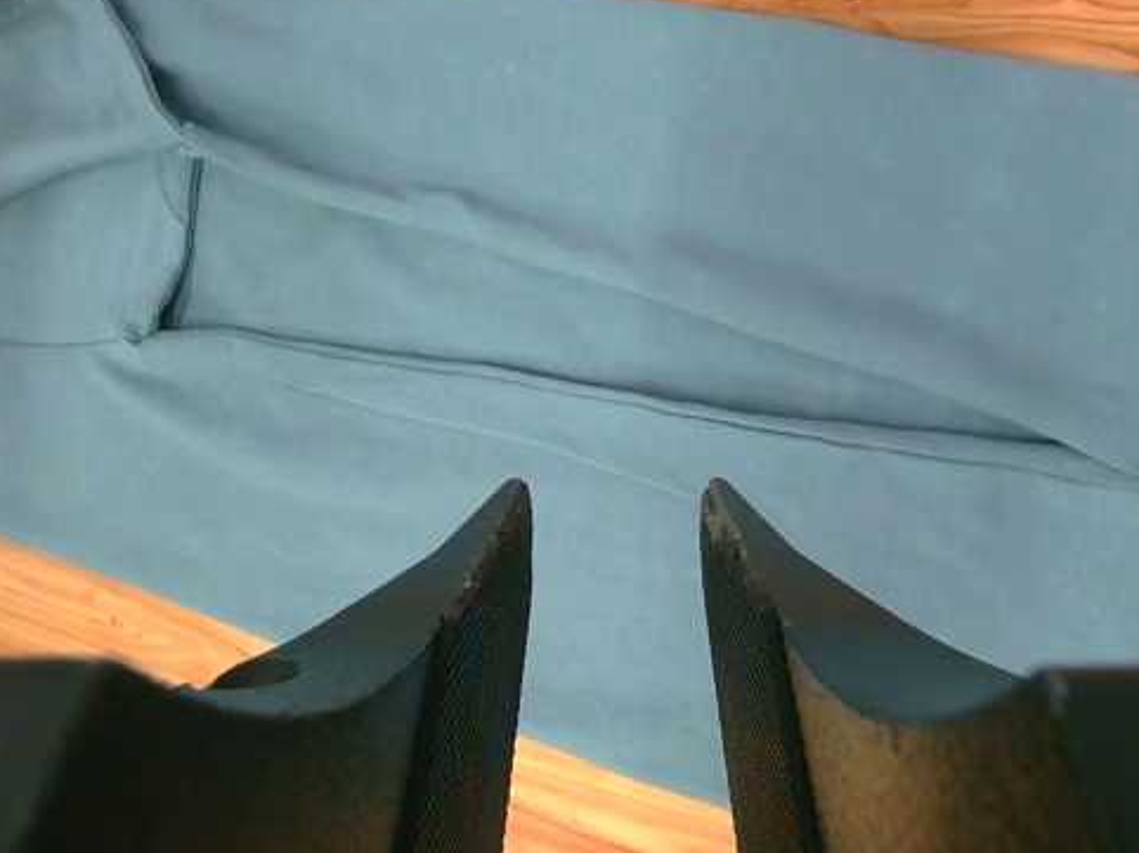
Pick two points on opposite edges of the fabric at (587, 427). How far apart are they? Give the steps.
Actual size ≈ 26.6 cm
Endpoints: (537, 735), (657, 3)
Apparent size = √((657 − 537)² + (735 − 3)²) = 742 px
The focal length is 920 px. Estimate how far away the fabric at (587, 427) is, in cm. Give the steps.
Depth = focal length × actual size / apparent size = 920 × 26.6 / 742 = 33.0 cm
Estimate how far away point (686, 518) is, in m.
0.317
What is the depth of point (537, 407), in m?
0.329
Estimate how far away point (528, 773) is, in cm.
35.0
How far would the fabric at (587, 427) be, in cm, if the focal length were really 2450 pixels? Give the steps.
Depth = focal length × actual size / apparent size = 2450 × 26.6 / 742 = 87.8 cm
